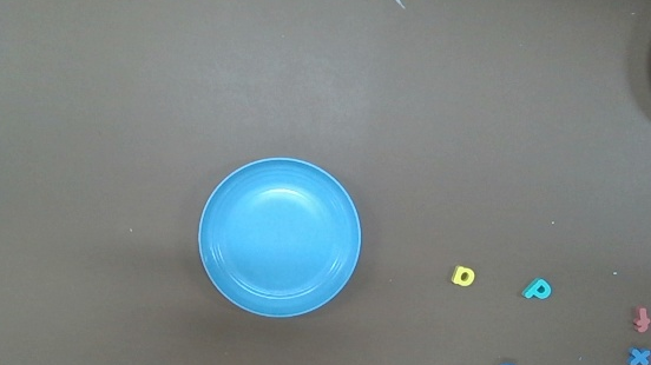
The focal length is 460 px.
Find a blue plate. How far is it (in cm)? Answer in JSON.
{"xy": [280, 223], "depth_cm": 57.2}
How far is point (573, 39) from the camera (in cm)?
54.7
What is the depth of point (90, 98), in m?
0.553
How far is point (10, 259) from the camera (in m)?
0.582
